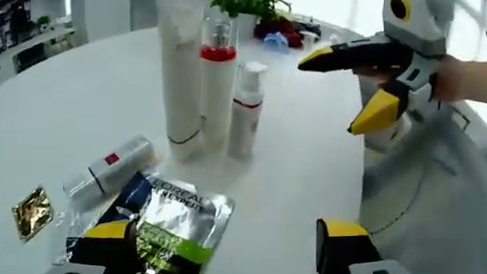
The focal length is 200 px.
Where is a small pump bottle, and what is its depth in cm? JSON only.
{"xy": [245, 111], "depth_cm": 21.5}
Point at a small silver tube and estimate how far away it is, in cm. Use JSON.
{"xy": [109, 169], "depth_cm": 19.5}
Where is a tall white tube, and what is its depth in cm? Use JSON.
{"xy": [180, 77], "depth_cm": 18.5}
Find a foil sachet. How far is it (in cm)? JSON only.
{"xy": [172, 249], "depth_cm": 15.9}
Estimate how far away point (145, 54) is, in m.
0.60
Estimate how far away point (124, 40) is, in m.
0.80
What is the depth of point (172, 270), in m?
0.14
